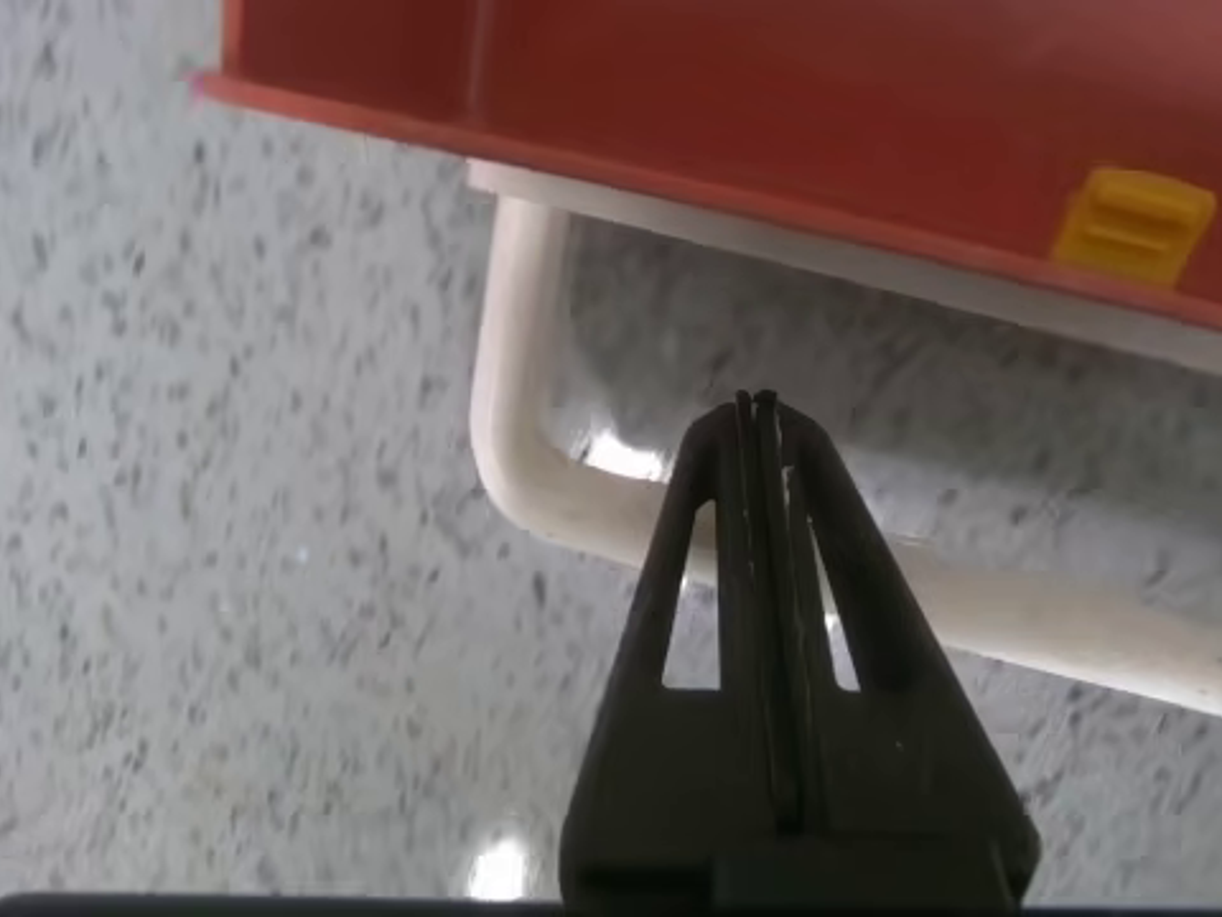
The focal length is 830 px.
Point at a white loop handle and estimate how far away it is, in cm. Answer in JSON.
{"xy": [525, 385], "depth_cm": 15.2}
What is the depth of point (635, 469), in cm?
16.1
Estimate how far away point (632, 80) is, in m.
0.137
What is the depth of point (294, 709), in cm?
19.1
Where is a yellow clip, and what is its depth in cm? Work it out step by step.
Position in the image: (1131, 222)
Opposite edges: (1068, 208), (1196, 242)
Span in the image = √((1196 − 1068)² + (242 − 208)²) = 132 px
Actual span ≈ 1.9 cm
Depth = focal length × actual span ÷ span in the image = 830 × 1.9 ÷ 132 = 11.9 cm
